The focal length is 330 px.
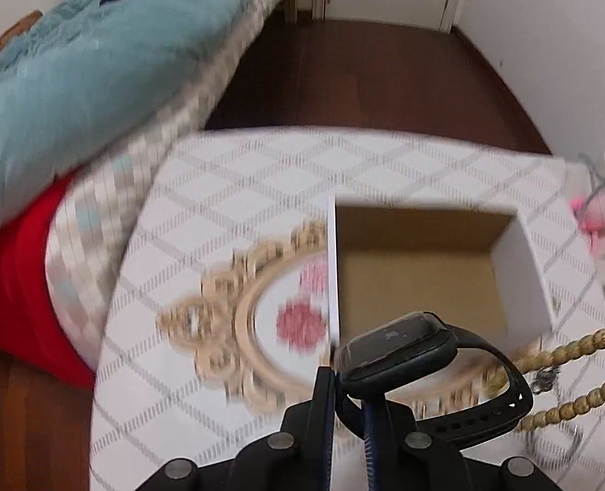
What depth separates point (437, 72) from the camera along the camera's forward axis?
1412 millimetres

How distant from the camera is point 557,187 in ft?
1.221

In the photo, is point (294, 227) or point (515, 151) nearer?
point (294, 227)

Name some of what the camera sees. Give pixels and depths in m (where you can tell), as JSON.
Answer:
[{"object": "blue blanket", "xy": [72, 68]}, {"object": "open white cardboard box", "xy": [524, 260], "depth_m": 0.242}, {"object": "black smartwatch", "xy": [400, 352], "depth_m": 0.103}]

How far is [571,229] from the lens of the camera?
0.331 m

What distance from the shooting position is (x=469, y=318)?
27.2 centimetres

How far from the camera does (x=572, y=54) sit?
28.96 inches

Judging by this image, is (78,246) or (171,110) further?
(171,110)

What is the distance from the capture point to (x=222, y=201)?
1.184 ft

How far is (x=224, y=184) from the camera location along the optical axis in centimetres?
37.5

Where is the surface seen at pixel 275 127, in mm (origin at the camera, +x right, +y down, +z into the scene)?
(-103, -421, 1136)

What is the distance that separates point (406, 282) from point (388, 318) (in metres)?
0.041

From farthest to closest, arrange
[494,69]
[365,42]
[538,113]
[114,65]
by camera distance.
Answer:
[365,42] → [494,69] → [538,113] → [114,65]

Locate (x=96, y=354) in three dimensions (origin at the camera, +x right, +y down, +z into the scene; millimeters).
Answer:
(-252, 118, 327)

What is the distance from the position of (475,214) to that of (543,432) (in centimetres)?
21.6

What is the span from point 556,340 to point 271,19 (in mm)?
2300

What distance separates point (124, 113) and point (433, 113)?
116.6cm

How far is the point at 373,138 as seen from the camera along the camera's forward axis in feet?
1.359
